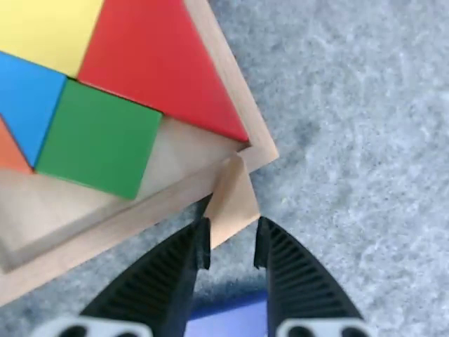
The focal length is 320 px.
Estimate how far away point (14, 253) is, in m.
0.115
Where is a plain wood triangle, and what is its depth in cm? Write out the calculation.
Pixel: (233, 207)
Opposite edges: (208, 206), (253, 192)
Size in pixels = sqrt((253 - 208)**2 + (206 - 192)**2) = 47 px
Physical size ~ 2.0 cm
Depth = focal length * physical size / size in pixels = 320 * 2.0 / 47 = 13.6 cm
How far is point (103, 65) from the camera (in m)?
0.115
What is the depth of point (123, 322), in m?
0.074
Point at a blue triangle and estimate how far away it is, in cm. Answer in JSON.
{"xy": [30, 87], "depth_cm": 10.9}
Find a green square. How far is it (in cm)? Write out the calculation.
Pixel: (102, 135)
Opposite edges: (85, 184), (114, 96)
Size in pixels = sqrt((114 - 85)**2 + (184 - 96)**2) = 93 px
Physical size ~ 3.4 cm
Depth = focal length * physical size / size in pixels = 320 * 3.4 / 93 = 11.7 cm
